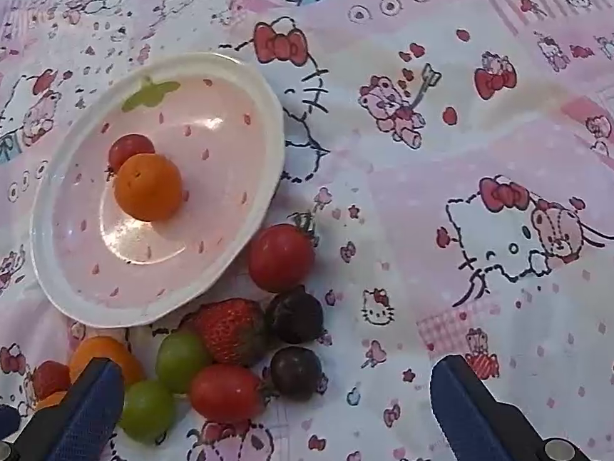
If a robot wrongly reported which side of the small red fruit located at column 134, row 143 the strawberry located at column 232, row 330 is on, what did it report, left or right?

Left

If the small red fruit located at column 134, row 143 were knocked directly away from the oval red tomato located at column 280, row 253, would it slide toward the left or right edge of the picture?

Left

Would tapping the pink strawberry-print plate located at column 110, row 269 from the left move it closer to the middle of the image?

Yes

If you slide a sheet of paper up over the printed photo from its bottom edge, which of the small red fruit located at column 134, row 143 or the strawberry located at column 232, row 330 gets hidden first?

The strawberry

